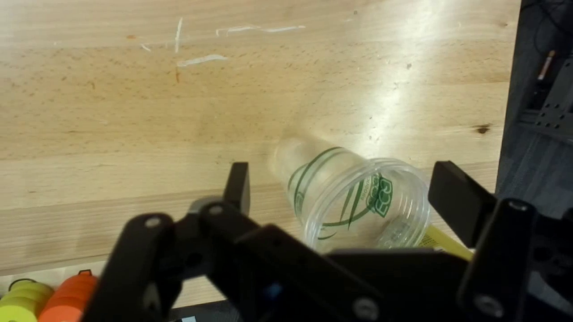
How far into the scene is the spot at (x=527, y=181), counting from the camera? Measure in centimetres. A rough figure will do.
Approx. 142 cm
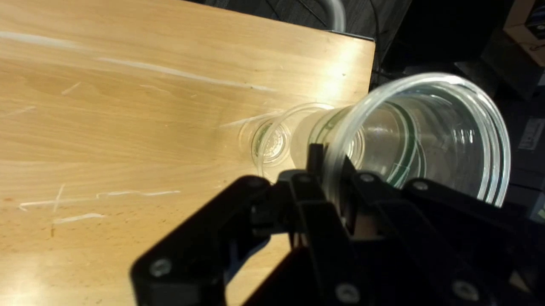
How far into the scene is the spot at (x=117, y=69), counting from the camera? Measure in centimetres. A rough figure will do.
Approx. 29 cm
